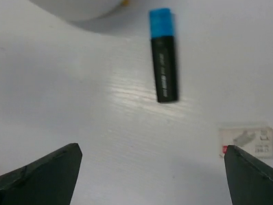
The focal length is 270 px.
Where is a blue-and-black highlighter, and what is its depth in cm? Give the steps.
Location: (163, 56)
Edge pixels: (160, 8), (167, 102)
Span in the image = √((167 - 160)² + (102 - 8)²) = 94 px
Actual span ≈ 10.6 cm
Depth = focal length · actual span / span in the image = 270 · 10.6 / 94 = 30.4 cm
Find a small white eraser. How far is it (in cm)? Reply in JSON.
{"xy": [246, 141], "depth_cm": 28.7}
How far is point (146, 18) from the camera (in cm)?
32.0
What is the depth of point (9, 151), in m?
0.350
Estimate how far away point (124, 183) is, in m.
0.316
